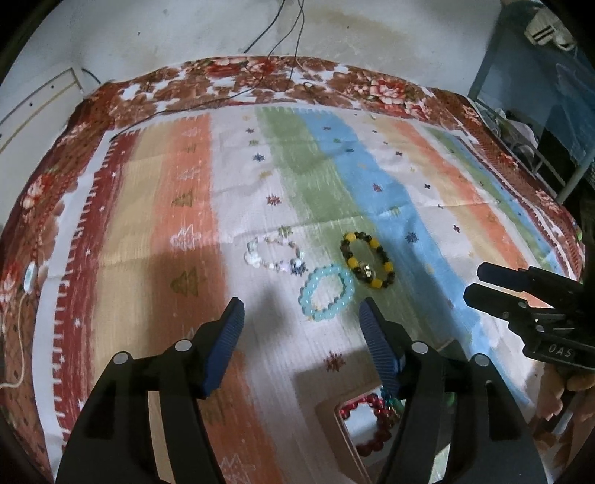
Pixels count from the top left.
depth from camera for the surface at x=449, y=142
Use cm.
69 cm
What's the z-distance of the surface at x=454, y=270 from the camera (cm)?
31 cm
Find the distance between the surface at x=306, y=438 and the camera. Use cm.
16 cm
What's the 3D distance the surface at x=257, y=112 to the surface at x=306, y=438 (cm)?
64 cm
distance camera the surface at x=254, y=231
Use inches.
12 in
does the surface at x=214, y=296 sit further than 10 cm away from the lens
Yes
